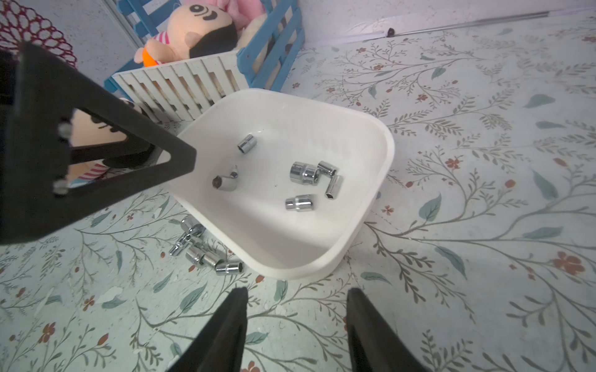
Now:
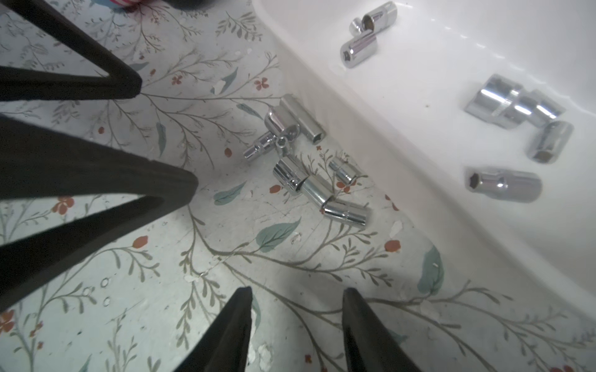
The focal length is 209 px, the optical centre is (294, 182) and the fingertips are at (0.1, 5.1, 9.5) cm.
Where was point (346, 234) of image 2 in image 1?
[234, 281]
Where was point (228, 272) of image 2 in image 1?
[161, 336]
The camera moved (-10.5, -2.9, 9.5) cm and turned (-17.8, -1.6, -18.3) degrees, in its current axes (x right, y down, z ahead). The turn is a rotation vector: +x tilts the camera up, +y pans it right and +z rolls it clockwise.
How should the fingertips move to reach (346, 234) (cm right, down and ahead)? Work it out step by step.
Match in image 1: (234, 281)
Lens distortion: small
Without the rotation = (234, 281) rotated by (17.8, 1.6, 18.3) degrees = (229, 190)
Disparity in x = 229 - 346 = -117 px
Pixels from centre = 229 - 294 = -65 px
Depth = (focal length × move right - pixels from centre × move ahead) / disparity = (209 × (-10.5) - (-65) × 9.5) / (-117) = (-2194.5 - (-617.5)) / (-117) = -1577 / (-117) = 13.5 cm
Right of the camera ≈ 3.3 cm
Down from the camera ≈ 3.1 cm
Offset = (right, down, depth) - fingertips = (3.3, 3.1, 13.5) - (0.1, 5.1, 9.5) = (3.2, -2.0, 4.0) cm
Is that point where the fingertips would close? no
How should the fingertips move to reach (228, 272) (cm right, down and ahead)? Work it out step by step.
Match in image 1: (161, 336)
Lens distortion: small
Without the rotation = (161, 336) rotated by (17.8, 1.6, 18.3) degrees = (159, 212)
Disparity in x = 159 - 228 = -69 px
Pixels from centre = 159 - 294 = -135 px
Depth = (focal length × move right - pixels from centre × move ahead) / disparity = (209 × (-10.5) - (-135) × 9.5) / (-69) = (-2194.5 - (-1282.5)) / (-69) = -912 / (-69) = 13.2 cm
Right of the camera ≈ -4.2 cm
Down from the camera ≈ 5.4 cm
Offset = (right, down, depth) - fingertips = (-4.2, 5.4, 13.2) - (0.1, 5.1, 9.5) = (-4.3, 0.3, 3.7) cm
Is that point where the fingertips would close? no
